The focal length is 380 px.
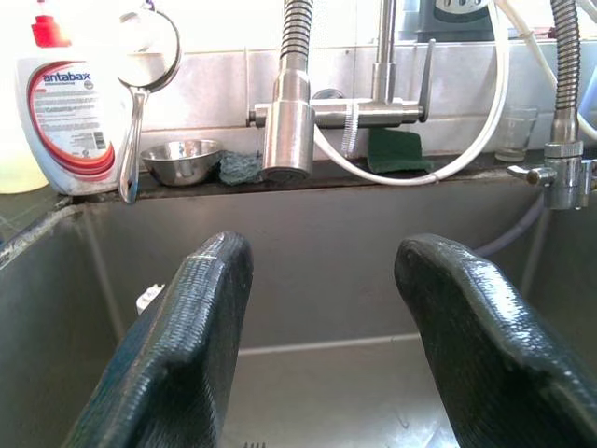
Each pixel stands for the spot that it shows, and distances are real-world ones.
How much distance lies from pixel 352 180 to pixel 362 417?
0.26 meters

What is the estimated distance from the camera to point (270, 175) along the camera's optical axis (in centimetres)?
18.6

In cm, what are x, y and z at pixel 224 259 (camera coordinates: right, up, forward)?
(-1.6, -0.8, 7.7)

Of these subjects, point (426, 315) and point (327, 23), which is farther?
point (327, 23)

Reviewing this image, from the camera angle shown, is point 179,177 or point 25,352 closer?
point 25,352

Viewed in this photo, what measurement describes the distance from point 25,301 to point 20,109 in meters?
0.18

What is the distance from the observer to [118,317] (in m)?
0.43

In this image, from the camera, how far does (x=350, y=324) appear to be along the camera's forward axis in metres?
0.48

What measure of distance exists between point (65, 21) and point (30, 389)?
326 millimetres

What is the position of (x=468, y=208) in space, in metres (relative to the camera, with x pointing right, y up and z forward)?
(0.193, 0.016, 0.424)

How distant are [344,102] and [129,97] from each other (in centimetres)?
22.0

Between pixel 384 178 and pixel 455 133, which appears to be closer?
pixel 384 178

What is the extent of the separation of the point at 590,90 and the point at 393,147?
9.07 inches

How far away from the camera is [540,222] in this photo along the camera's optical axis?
0.43 m

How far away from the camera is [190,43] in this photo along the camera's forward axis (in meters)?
0.40

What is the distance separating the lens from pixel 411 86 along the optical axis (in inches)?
15.94

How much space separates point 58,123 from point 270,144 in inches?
10.99

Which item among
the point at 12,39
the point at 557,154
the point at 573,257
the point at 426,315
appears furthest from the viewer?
the point at 573,257

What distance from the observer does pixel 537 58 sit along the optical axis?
351mm

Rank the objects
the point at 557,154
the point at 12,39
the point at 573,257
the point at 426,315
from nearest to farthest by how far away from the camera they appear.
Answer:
the point at 426,315 → the point at 557,154 → the point at 12,39 → the point at 573,257

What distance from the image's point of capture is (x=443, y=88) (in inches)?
16.42

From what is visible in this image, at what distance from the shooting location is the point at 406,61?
397 mm

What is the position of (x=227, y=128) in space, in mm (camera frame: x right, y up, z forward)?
(-85, 108, 425)
